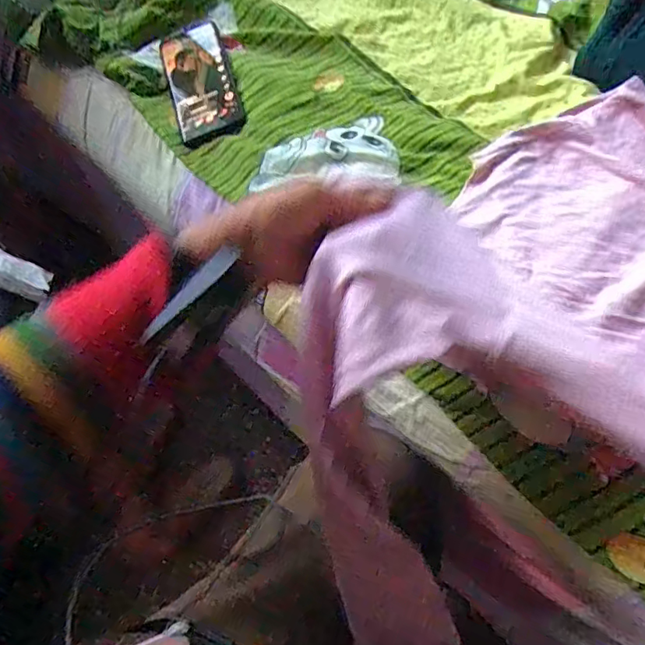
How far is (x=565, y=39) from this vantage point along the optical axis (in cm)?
61.7

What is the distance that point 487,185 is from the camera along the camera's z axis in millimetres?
493

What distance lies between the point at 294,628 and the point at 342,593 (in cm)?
4.3

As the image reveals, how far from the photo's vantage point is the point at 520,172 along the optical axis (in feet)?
1.63

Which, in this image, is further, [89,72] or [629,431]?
[89,72]

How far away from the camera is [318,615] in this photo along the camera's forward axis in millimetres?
393

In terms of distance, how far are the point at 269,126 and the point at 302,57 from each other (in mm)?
109

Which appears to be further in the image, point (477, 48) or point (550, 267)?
point (477, 48)

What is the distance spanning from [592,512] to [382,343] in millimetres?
213

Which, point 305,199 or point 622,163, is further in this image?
point 622,163

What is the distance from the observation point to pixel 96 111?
66.0 cm

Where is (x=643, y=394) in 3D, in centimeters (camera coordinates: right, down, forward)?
(16.9, 3.8, 27.7)

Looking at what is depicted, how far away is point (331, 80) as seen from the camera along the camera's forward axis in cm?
59.5

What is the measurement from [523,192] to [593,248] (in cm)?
8.2

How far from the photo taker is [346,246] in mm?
340

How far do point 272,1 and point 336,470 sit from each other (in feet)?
1.91

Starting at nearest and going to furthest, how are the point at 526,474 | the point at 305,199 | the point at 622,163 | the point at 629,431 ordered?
the point at 629,431 < the point at 305,199 < the point at 526,474 < the point at 622,163

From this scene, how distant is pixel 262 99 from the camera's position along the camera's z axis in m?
0.59

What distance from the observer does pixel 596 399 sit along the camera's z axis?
0.943 ft

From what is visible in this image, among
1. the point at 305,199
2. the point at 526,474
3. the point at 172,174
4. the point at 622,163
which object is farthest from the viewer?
the point at 172,174

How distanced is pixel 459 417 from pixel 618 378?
6.39 inches

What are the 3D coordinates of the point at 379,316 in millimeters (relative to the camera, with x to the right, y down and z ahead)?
(35, -4, 321)

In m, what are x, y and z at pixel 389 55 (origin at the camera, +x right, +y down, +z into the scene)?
(0.079, -0.312, 0.616)
